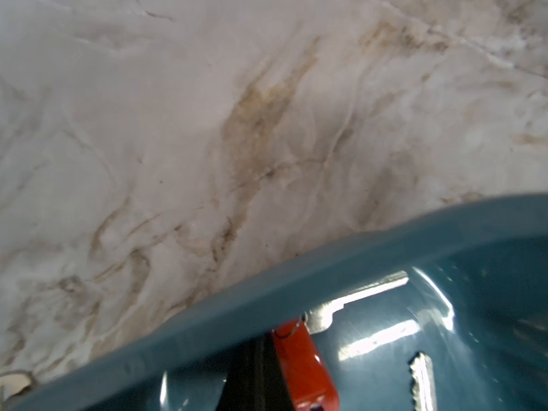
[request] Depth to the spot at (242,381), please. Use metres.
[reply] 0.065m
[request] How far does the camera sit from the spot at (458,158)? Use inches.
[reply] 3.9in
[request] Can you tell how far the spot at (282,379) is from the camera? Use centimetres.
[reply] 6.7cm
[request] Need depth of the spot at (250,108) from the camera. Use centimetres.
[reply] 9.7cm
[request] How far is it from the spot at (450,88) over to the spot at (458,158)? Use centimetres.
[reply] 2.6cm
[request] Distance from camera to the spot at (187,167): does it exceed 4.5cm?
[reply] yes
